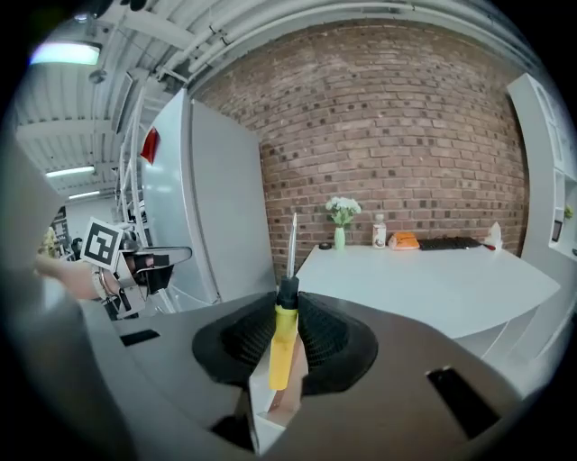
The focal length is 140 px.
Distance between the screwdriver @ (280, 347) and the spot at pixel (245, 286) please 25.2 inches
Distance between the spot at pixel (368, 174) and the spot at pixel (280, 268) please 34.4 inches
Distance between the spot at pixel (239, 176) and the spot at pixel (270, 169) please 12.0 inches
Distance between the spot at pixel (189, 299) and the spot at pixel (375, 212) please 42.0 inches
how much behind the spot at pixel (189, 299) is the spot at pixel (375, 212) 6.9 inches
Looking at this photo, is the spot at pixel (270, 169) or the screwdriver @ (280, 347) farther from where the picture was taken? the spot at pixel (270, 169)
